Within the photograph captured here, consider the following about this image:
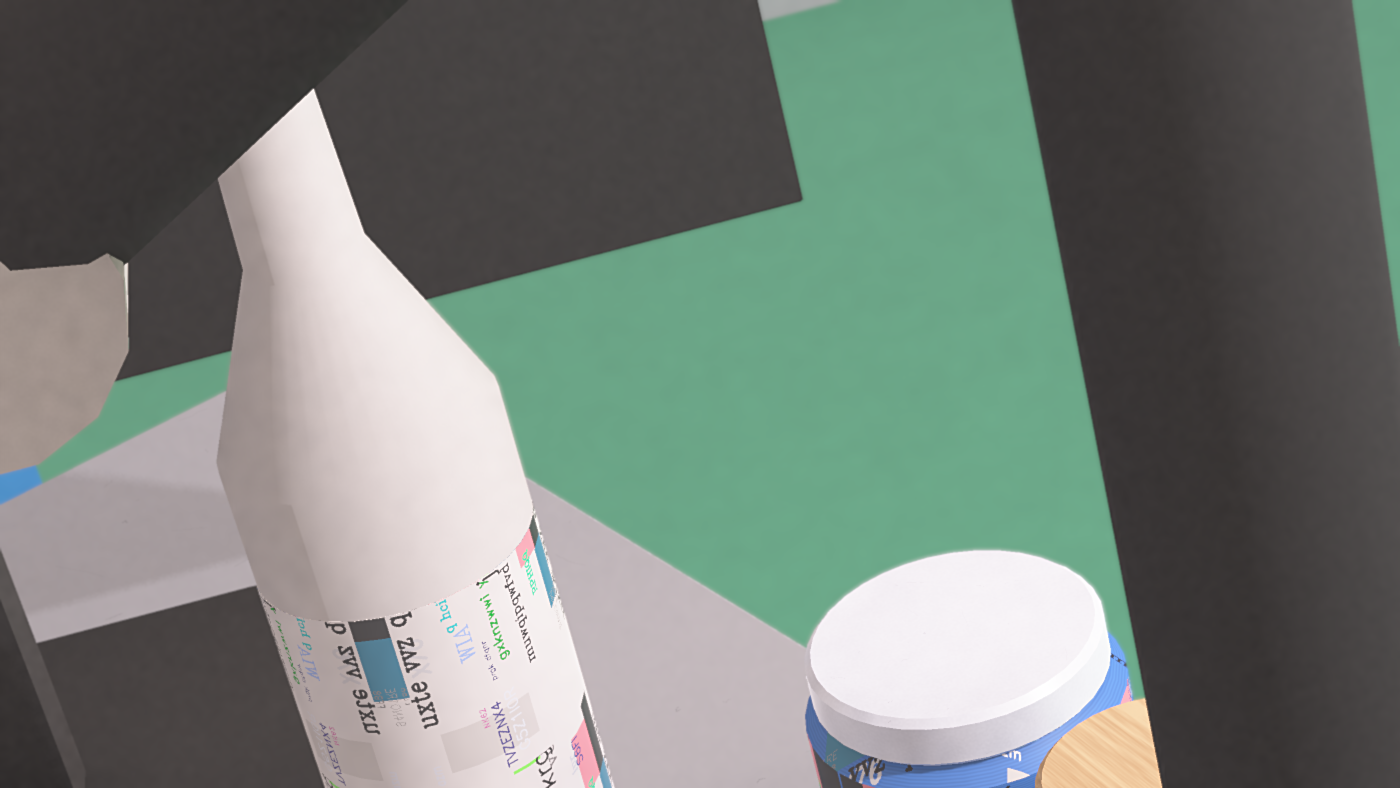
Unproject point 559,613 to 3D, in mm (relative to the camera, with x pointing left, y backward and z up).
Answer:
(38, -888, -59)

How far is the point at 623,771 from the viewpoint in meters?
1.03

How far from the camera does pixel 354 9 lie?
556 millimetres

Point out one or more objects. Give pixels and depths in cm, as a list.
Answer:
- bottle (386, 504): 83.1 cm

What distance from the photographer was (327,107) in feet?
3.22

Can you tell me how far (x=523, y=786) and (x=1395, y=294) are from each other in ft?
6.30

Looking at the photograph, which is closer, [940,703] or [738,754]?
[940,703]

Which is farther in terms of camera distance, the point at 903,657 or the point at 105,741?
the point at 105,741

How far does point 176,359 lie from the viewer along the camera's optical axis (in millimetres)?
1013

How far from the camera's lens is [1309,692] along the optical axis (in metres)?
0.55

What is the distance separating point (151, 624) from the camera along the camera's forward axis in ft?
3.76

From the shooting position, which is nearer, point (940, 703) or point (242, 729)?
point (940, 703)

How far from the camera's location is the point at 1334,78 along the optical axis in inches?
19.85

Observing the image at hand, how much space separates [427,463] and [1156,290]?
0.35 m

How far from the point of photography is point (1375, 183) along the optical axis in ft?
1.72

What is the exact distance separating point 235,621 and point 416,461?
323 millimetres

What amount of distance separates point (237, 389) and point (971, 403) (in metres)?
1.88

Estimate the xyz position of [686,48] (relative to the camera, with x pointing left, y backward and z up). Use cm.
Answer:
(0.4, -98.9, 10.3)
